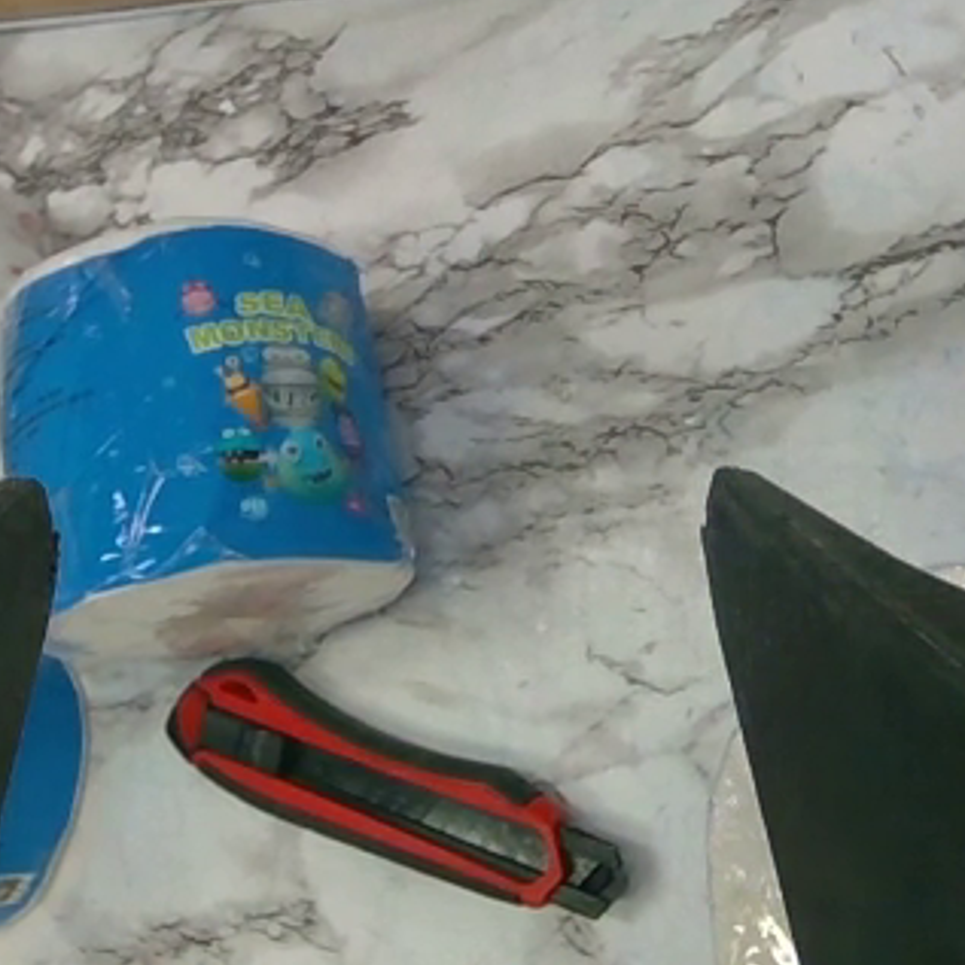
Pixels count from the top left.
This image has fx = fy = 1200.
**How wide is the blue roll at <193, 400> where the fingers would close on it? Spell it out.**
Four inches.

**Does the red knife stretch wider than 0.5 inches?**
Yes.

